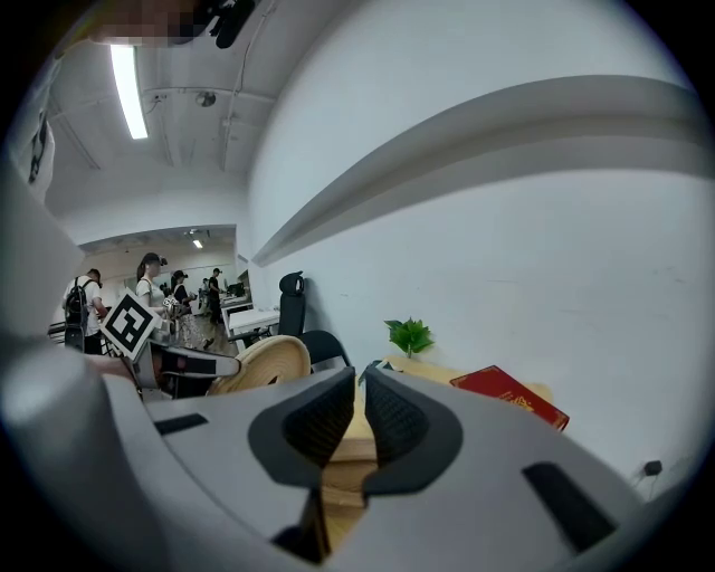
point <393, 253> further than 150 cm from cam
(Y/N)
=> N.
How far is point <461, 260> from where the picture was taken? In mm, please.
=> 474 mm.
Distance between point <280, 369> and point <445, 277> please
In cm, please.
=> 52.3 cm.
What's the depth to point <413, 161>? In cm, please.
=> 51.8 cm.
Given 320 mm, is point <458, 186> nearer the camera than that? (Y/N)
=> N.
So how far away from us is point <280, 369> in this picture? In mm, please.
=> 278 mm.
